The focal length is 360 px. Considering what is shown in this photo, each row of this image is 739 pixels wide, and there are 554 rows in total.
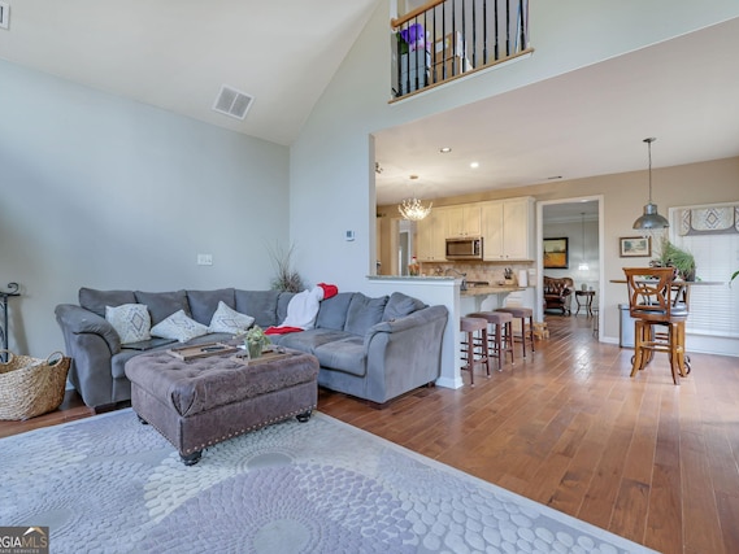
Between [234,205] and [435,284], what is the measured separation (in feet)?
9.70

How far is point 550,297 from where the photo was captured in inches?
358

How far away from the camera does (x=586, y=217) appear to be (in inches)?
379

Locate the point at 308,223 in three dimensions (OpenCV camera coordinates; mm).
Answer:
(-851, -751, 5131)

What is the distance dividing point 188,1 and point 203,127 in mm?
1430

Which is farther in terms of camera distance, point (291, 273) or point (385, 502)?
point (291, 273)

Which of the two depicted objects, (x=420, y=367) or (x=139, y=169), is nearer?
(x=420, y=367)

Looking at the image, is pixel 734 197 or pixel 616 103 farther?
pixel 734 197

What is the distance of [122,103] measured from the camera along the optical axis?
3959 mm

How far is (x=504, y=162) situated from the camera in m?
5.04

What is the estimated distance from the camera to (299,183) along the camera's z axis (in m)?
5.30

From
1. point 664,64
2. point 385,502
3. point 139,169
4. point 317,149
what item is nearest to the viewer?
point 385,502

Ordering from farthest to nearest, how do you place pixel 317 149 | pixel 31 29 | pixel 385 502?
pixel 317 149 → pixel 31 29 → pixel 385 502

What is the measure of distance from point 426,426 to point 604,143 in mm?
3937

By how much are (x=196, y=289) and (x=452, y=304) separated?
3.07 metres

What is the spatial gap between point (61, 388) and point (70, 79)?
293 cm

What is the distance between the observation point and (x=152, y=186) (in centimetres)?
417

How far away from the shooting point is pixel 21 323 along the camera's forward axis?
340 cm

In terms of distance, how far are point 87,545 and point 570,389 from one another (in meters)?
3.59

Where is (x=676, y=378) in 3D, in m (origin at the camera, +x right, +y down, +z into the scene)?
(3.10, 1.02, 3.54)

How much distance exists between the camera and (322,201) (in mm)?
4896

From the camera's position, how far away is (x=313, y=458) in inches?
86.3

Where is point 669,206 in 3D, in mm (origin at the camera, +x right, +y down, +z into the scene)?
(4341, -1014, 5075)
